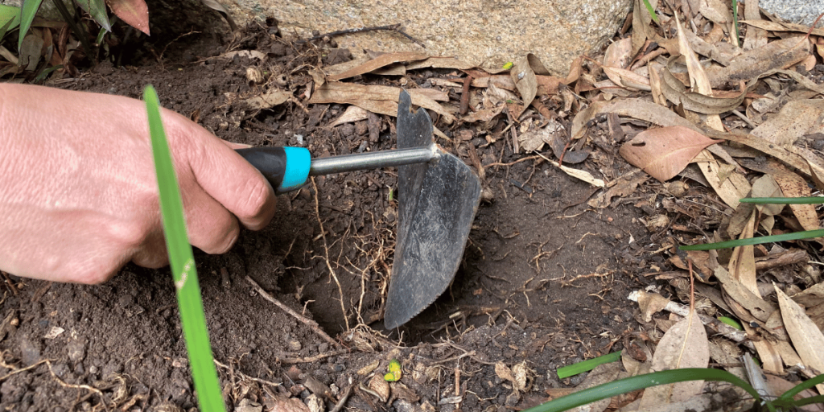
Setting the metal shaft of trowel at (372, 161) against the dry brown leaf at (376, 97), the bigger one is the dry brown leaf.
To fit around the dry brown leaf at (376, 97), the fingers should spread 1.7 centimeters.
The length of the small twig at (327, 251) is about 9.3 centimeters.
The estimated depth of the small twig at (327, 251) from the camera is 35.7 centimeters.
